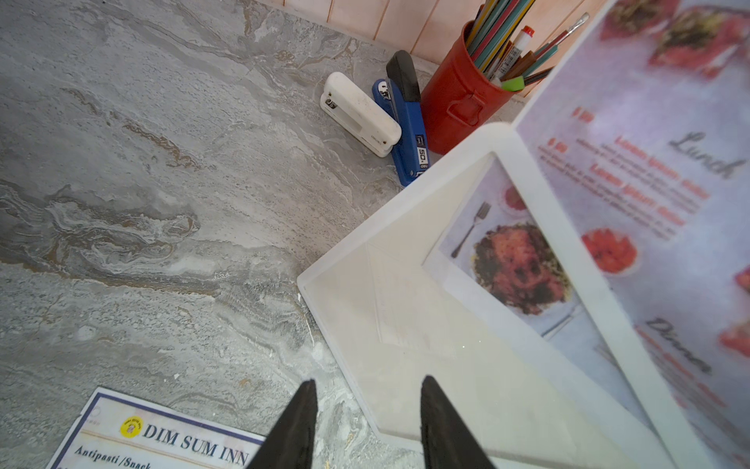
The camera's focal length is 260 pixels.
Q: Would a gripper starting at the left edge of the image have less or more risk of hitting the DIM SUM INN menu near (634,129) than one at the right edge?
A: less
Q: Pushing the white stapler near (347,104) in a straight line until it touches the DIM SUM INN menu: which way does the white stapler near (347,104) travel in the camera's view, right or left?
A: right
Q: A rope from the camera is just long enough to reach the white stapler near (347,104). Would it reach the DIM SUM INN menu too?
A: yes
